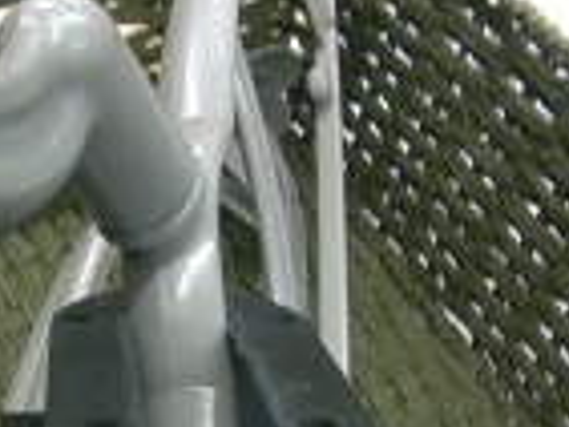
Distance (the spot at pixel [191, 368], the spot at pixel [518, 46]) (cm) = 19
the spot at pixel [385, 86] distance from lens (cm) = 31
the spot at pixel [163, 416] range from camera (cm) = 9
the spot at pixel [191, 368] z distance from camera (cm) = 9
